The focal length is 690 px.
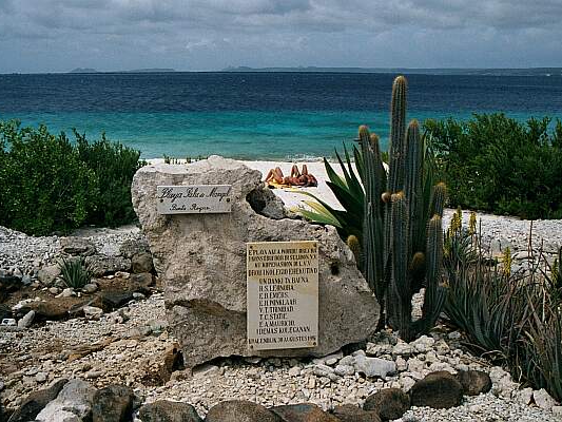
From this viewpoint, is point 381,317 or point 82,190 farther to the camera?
point 82,190

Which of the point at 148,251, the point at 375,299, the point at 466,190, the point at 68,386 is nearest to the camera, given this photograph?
the point at 68,386

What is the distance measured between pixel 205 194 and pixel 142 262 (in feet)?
10.2

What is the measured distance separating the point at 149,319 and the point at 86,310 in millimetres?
629

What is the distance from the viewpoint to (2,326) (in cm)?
602

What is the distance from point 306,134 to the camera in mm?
32304

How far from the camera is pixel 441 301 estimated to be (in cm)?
506

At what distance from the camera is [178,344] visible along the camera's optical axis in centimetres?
505

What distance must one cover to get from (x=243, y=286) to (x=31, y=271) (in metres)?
3.58

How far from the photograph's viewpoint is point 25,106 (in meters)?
53.4

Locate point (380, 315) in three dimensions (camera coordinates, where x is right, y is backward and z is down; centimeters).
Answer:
(75, -522, 80)

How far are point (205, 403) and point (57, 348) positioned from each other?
1.77 meters

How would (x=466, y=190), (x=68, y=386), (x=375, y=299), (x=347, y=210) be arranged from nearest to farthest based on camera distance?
(x=68, y=386) < (x=375, y=299) < (x=347, y=210) < (x=466, y=190)

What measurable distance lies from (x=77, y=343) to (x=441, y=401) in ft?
9.76

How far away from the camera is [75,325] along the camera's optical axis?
19.9 ft

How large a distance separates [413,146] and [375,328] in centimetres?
137

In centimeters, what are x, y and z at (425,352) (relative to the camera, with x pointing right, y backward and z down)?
(104, -494, 102)

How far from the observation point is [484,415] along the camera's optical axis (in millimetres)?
4247

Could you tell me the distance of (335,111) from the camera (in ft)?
159

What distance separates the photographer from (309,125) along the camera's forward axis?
123 ft

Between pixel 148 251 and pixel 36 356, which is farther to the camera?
pixel 148 251

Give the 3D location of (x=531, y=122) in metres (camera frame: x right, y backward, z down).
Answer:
(4.42, -12.09, -1.55)

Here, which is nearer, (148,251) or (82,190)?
(148,251)
